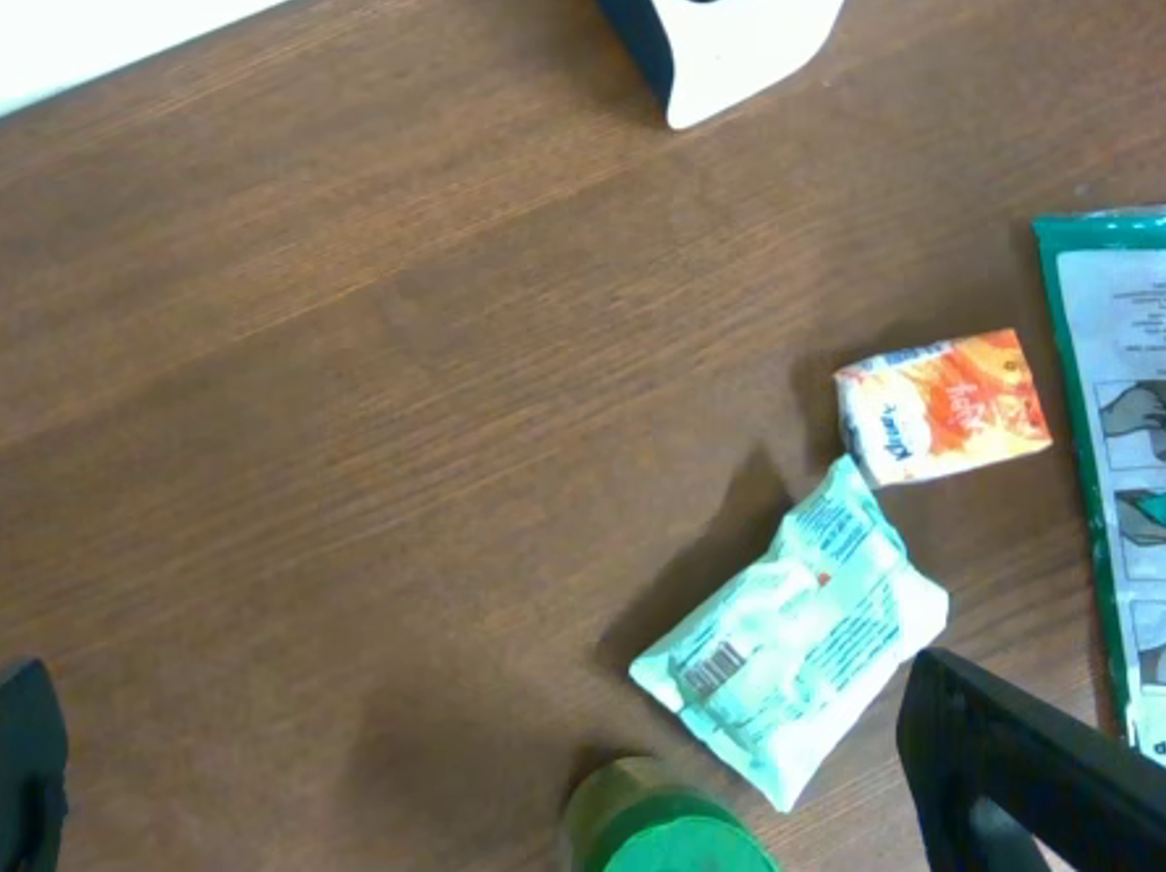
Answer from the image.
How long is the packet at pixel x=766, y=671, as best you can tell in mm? 112mm
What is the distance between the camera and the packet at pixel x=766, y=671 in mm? 341mm
